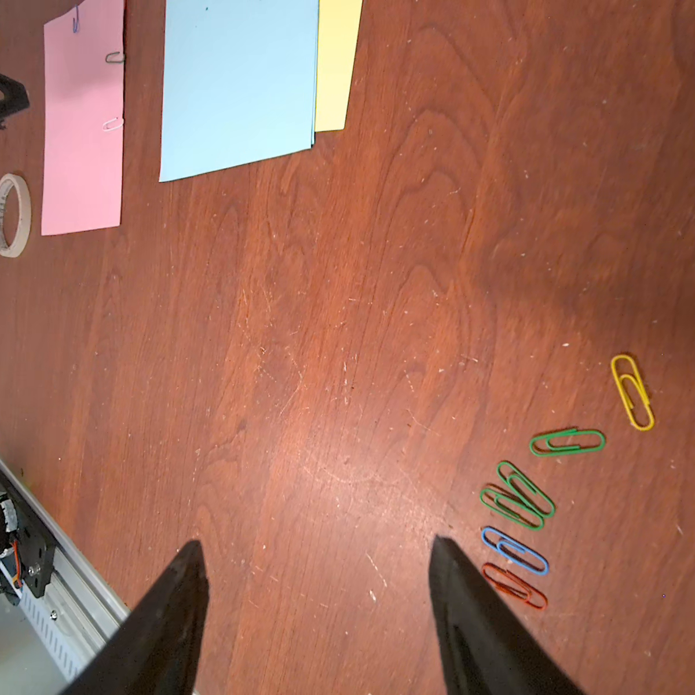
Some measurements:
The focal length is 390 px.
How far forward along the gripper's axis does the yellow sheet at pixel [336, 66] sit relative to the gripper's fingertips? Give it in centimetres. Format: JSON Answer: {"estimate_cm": 20.6}
